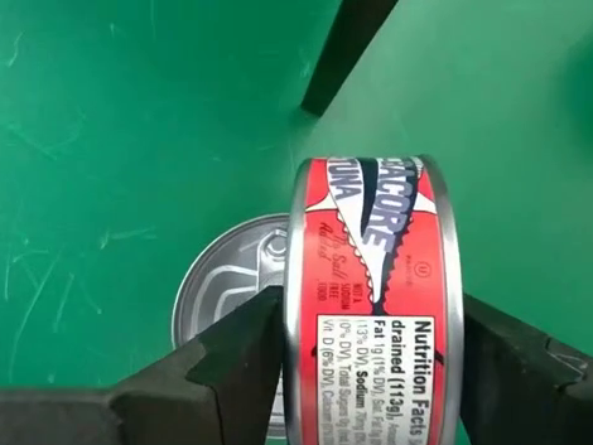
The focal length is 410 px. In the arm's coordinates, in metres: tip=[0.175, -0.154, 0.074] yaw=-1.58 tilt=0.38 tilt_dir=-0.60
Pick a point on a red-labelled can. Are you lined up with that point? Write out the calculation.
Red-labelled can: at (372, 303)
Going straight down, the gripper lands at: (360, 302)
Gap right in the image ≈ -0.008 m, after correcting for the viewing angle (in raw pixels, the point is right of the landing spot)
Gap up in the image ≈ 0.007 m
Image right, in the arm's axes = (cos(yaw), sin(yaw)) = (cos(-1.58), sin(-1.58)) = (-0.009, -1.000)
Image up, in the arm's axes = (-sin(yaw), cos(yaw)) = (1.000, -0.009)
Move = gap right · image right + gap up · image up = -0.008 · (-0.009, -1.000) + 0.007 · (1.000, -0.009) = (0.007, 0.008) m
Target = tip + move = (0.175, -0.154) + (0.007, 0.008) = (0.182, -0.146) m
Distance to move = √(0.007² + 0.008²) = 0.011 m
Lined up (within 0.02 m)? 0.011 < 0.02, so yes
